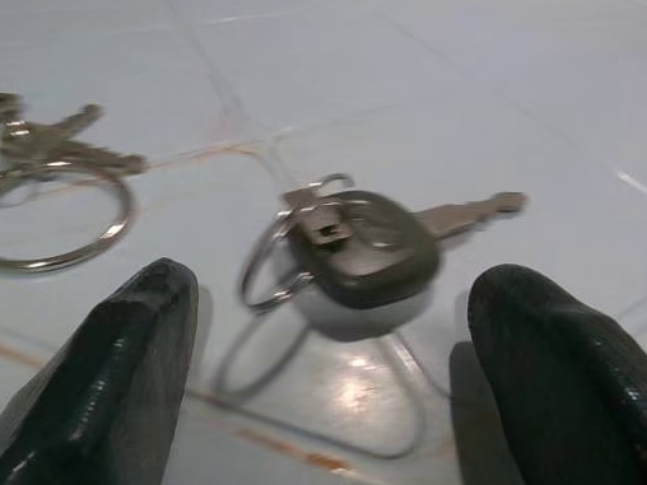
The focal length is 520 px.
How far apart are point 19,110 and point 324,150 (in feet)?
0.325

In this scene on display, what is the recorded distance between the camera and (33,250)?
114 mm

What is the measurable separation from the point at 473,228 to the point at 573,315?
0.196 ft

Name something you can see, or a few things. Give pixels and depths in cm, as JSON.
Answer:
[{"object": "black-headed key", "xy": [363, 248], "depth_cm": 11.2}]

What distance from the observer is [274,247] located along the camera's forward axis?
0.121 m

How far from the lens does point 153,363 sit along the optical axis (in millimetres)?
73

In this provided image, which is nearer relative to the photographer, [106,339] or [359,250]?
[106,339]

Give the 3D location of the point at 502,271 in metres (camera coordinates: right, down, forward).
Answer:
(0.036, 0.006, 0.105)

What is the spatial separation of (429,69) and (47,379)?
0.195m

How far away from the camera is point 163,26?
0.771 ft

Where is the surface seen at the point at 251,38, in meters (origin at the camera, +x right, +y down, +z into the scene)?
(-0.033, -0.092, 0.230)

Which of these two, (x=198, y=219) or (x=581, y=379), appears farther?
(x=198, y=219)

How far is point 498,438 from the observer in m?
0.093

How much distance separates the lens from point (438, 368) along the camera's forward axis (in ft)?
0.341

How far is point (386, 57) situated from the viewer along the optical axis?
223mm

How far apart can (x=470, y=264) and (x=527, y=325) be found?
4.0 centimetres

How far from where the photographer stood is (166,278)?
9.3cm

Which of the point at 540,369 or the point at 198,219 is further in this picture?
the point at 198,219
